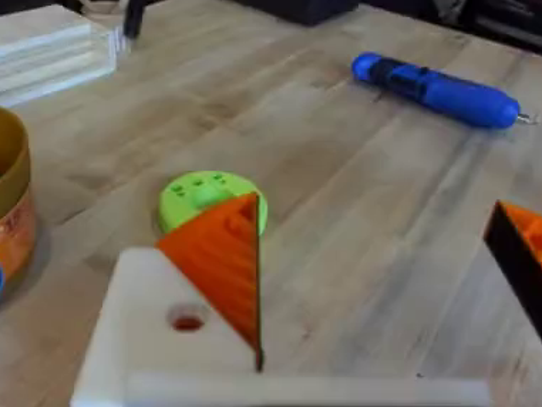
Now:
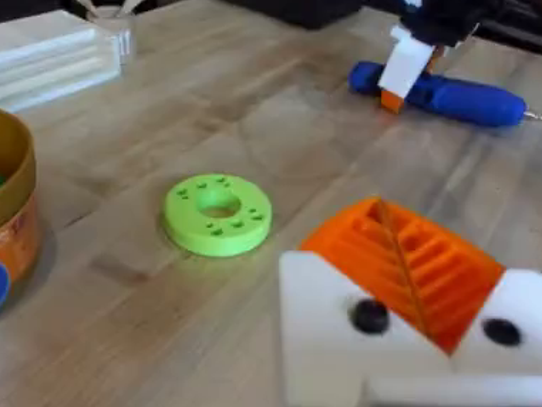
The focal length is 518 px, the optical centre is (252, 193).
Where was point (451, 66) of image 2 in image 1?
[447, 63]
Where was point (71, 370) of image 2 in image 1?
[66, 367]
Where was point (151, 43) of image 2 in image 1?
[147, 38]
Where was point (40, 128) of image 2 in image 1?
[35, 124]
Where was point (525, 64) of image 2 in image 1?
[521, 63]
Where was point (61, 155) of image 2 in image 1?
[56, 151]
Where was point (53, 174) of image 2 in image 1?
[48, 170]
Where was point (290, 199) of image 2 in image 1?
[286, 197]
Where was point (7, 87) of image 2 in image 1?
[2, 82]
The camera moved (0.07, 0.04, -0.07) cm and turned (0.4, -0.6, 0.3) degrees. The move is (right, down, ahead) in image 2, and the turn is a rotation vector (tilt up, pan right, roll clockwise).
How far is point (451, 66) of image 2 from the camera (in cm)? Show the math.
Match in image 1: (447, 63)
Lens distortion: small
Without the rotation = (447, 63) rotated by (-0.4, 0.6, -0.3) degrees = (452, 65)
Disparity in x = 452 − 451 = 1 px, too small to triangulate
Depth ≈ 75.7 cm
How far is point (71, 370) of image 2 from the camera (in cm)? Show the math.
Match in image 1: (66, 367)
Lens distortion: small
Without the rotation = (66, 367) rotated by (-0.4, 0.6, -0.3) degrees = (73, 371)
Disparity in x = 73 − 71 = 2 px, too small to triangulate
Depth ≈ 31.2 cm
